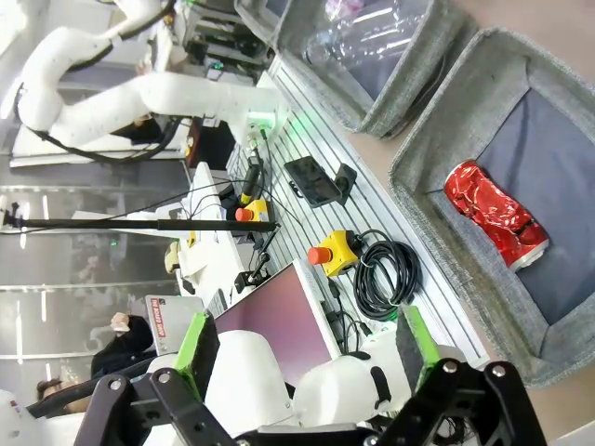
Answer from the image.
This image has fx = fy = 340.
Tell me how far into the scene the red can located at column 494, row 214 sits, measured from the camera. Use cm. 30 centimetres
Tell me how far into the scene the spot at column 110, row 425 sits, measured from the camera. Use cm. 7 centimetres
Tell me how far into the scene the spot at column 477, row 227 sits, measured from the camera. Use cm. 35 centimetres
Tell me how far into the scene the spot at column 419, row 167 sits, measured from the camera. Use cm. 38 centimetres
Tell me how far into the scene the spot at column 39, row 300 sits, measured from the camera. Use cm. 222 centimetres
Tell me how far into the scene the spot at column 288, row 140 sits, measured from the camera. Use cm. 93 centimetres
Please verify whether the lens is less than 160 centimetres from the spot at column 271, row 58. Return a boolean. false
What's the depth of the spot at column 439, row 416 in this frame in cm? 8 centimetres
